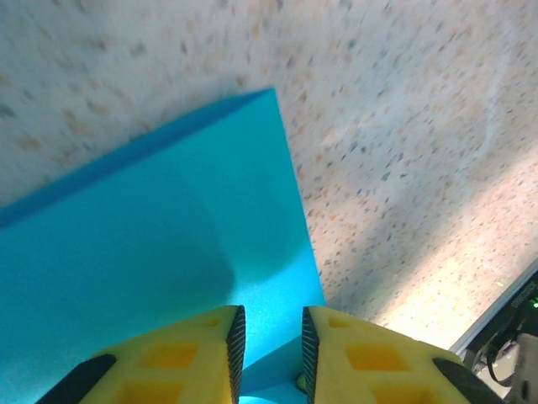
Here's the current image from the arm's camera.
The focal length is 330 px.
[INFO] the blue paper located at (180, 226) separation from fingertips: 0.039 m.
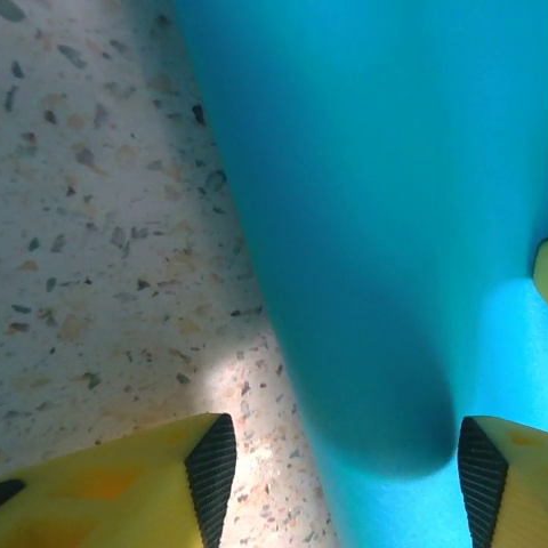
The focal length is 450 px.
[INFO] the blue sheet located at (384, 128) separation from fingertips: 0.062 m.
